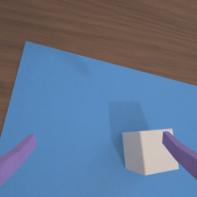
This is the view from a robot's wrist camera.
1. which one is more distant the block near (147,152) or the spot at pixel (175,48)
The spot at pixel (175,48).
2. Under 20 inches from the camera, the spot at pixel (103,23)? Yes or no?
Yes.
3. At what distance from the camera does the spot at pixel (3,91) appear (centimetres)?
Roughly 19.1 centimetres.
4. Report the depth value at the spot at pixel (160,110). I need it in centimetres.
Roughly 25.1 centimetres.
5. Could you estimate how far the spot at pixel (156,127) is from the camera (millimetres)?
Roughly 242 millimetres.
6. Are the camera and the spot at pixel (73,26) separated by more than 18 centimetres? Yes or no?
Yes.
